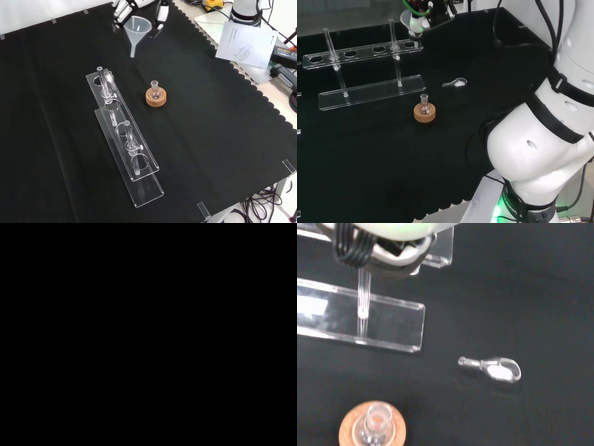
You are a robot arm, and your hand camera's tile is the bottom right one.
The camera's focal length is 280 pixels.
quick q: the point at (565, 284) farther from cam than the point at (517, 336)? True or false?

True.

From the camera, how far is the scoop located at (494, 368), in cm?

About 46.5 cm from the camera.

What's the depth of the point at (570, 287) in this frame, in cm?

65.6 cm from the camera.

